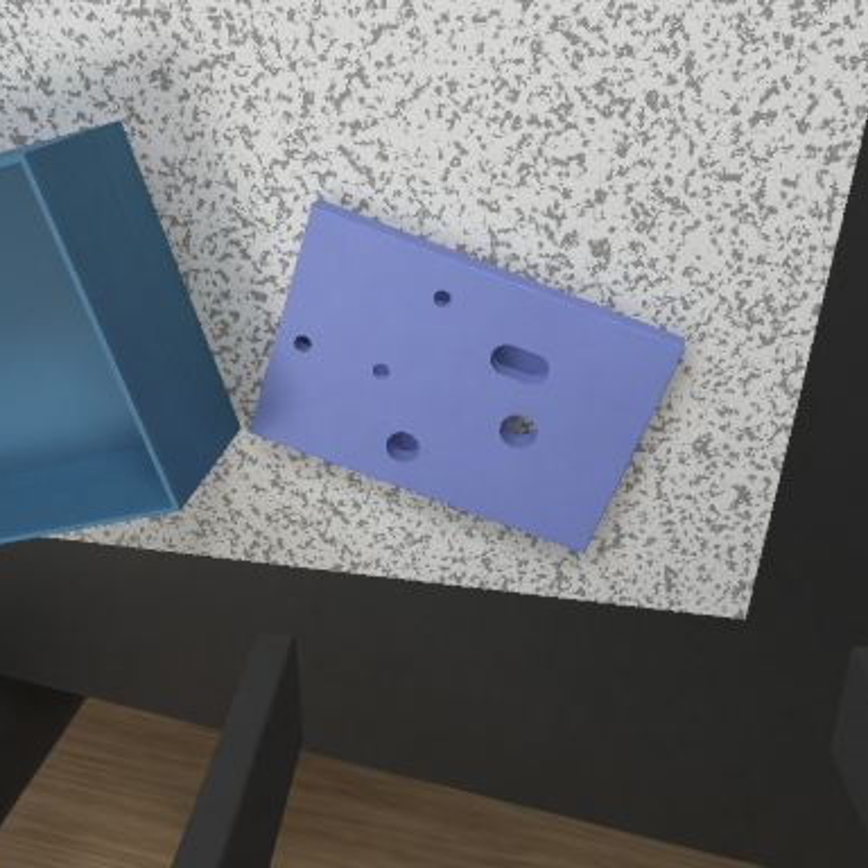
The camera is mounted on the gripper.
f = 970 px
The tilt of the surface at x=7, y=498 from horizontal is 90°.
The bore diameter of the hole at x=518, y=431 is 1.2 cm.
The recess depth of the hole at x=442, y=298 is 0.5 cm.
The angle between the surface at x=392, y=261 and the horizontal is 0°.
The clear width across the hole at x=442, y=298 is 0.5 cm.
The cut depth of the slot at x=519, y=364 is 0.8 cm.
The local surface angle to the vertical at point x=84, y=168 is 0°.
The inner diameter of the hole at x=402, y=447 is 1.1 cm.
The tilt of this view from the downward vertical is 28°.
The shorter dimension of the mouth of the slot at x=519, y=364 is 1.0 cm.
